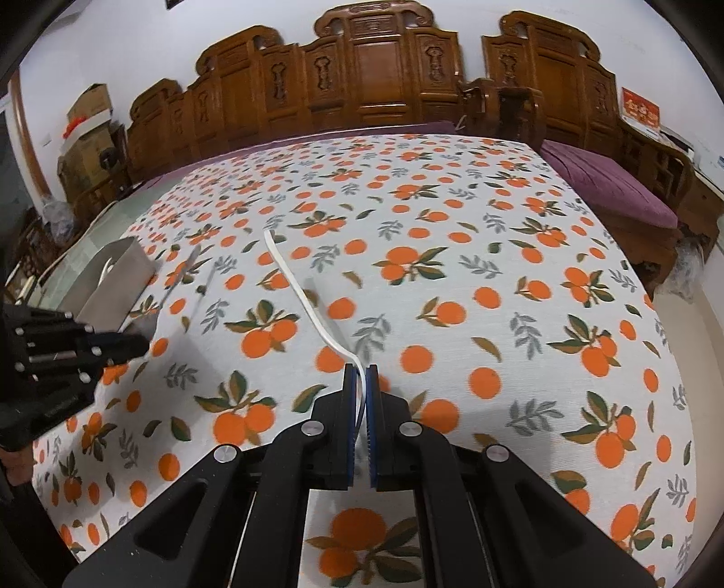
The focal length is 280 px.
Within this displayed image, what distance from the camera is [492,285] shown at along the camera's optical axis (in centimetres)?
20.2

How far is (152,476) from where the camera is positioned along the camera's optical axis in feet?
0.409

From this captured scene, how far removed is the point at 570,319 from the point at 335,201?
0.280m

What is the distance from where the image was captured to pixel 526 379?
0.482 feet

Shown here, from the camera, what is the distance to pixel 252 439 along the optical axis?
145 mm

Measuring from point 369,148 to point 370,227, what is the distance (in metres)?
0.287

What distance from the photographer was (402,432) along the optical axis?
3.02 inches

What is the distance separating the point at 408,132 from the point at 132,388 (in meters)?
1.081

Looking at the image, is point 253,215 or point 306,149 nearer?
point 253,215

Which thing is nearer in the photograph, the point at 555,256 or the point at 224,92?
the point at 555,256

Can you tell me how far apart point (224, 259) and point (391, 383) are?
8.79 inches

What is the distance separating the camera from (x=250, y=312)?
0.707 feet

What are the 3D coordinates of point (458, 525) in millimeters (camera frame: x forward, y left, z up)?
(42, -21, -46)

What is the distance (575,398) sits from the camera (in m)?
0.130

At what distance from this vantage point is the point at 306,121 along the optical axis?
1.047 metres

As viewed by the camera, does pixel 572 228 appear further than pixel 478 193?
No

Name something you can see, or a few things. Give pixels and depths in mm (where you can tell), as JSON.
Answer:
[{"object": "white plastic utensil", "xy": [298, 289]}, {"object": "purple cushioned bench", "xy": [606, 181]}, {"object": "metal utensil", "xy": [181, 276], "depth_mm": 269}, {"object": "grey box", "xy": [122, 276], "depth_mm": 232}]

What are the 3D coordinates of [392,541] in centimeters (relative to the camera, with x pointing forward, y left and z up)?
(10.0, -1.6, -11.6)
